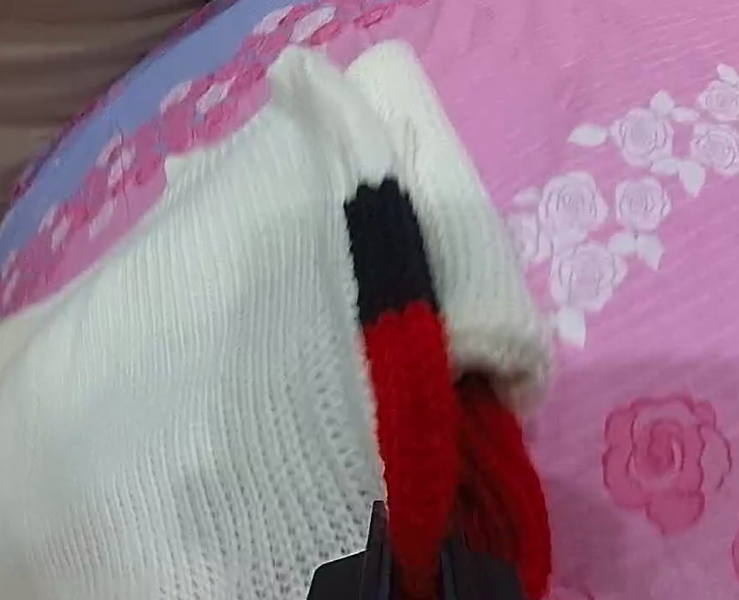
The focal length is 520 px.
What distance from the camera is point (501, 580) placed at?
82 mm

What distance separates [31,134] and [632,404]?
83.1 centimetres

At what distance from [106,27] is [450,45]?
514 millimetres

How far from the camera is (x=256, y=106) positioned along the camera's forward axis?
1.021 feet

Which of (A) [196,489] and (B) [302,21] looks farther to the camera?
(B) [302,21]

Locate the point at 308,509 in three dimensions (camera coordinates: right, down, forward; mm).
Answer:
(-18, 57, 137)

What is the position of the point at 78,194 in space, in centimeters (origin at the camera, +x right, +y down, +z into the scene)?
(-26.8, -10.8, 43.0)

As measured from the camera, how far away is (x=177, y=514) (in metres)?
0.163

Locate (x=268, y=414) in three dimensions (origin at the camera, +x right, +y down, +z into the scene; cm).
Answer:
(-3.2, 3.5, 16.0)

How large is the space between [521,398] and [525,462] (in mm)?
18

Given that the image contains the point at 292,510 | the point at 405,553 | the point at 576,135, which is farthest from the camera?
the point at 576,135

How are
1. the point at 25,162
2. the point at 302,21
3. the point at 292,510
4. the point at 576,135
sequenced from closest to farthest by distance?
the point at 292,510 < the point at 576,135 < the point at 302,21 < the point at 25,162

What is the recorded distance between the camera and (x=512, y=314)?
0.122m

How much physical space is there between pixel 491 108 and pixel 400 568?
0.180 meters

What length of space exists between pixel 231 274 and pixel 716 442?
7.05 inches

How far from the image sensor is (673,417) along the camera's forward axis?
0.120m

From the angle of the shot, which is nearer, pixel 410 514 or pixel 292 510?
pixel 410 514

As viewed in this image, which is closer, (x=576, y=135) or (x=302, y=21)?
(x=576, y=135)

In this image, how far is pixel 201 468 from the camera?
16.6 cm

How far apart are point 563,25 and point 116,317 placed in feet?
0.837

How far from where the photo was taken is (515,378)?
4.85 inches

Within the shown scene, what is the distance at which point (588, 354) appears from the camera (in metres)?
0.141

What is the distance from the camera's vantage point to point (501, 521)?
10.6 centimetres
